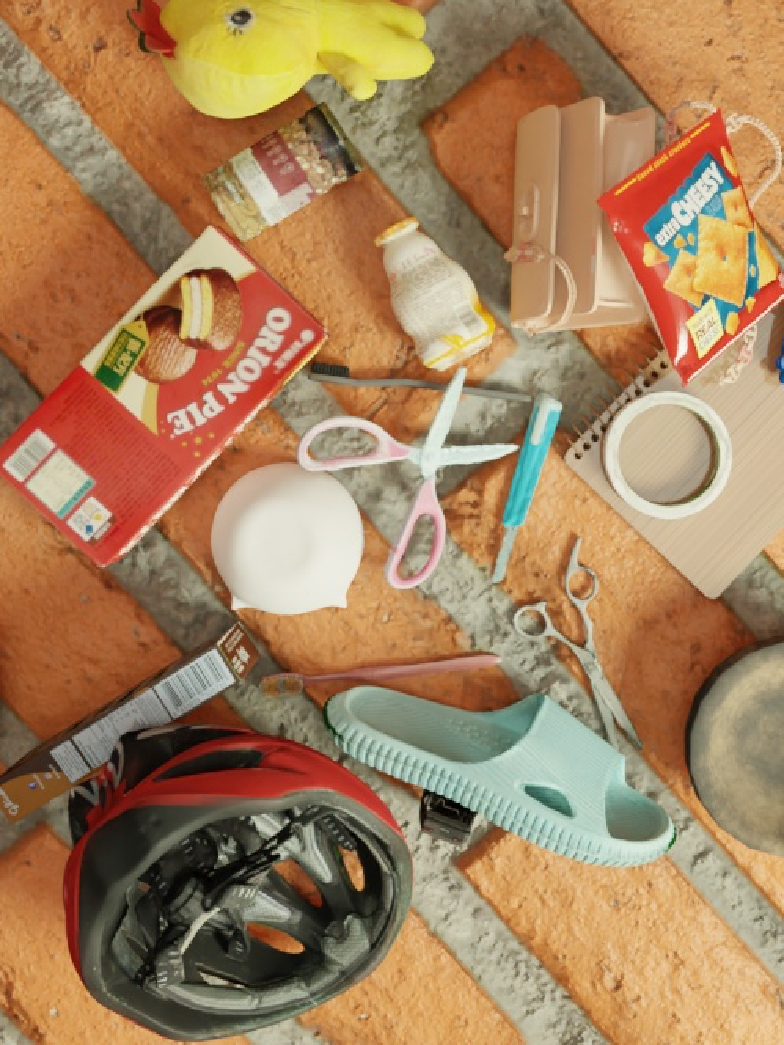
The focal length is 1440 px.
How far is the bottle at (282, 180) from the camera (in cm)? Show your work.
Edge pixels: (219, 211), (343, 134)
Real span across the line of sight ≈ 10.6 cm
Span in the image = √((343 - 219)² + (211 - 134)²) = 146 px
Distance = focal length × real span / span in the image = 1440 × 10.6 / 146 = 104.5 cm
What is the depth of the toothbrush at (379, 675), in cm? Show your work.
Edge pixels: (260, 686), (500, 660)
Real span across the line of sight ≈ 18.2 cm
Span in the image = √((500 - 260)² + (686 - 660)²) = 241 px
Distance = focal length × real span / span in the image = 1440 × 18.2 / 241 = 108.7 cm
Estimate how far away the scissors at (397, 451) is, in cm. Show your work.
Edge pixels: (312, 426), (427, 580)
Real span across the line of sight ≈ 14.1 cm
Span in the image = √((427 - 312)² + (580 - 426)²) = 192 px
Distance = focal length × real span / span in the image = 1440 × 14.1 / 192 = 105.8 cm
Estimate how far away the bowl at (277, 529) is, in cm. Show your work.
Edge pixels: (209, 539), (364, 539)
Real span across the line of sight ≈ 11.4 cm
Span in the image = 364 - 209 = 155 px
Distance = focal length × real span / span in the image = 1440 × 11.4 / 155 = 105.9 cm
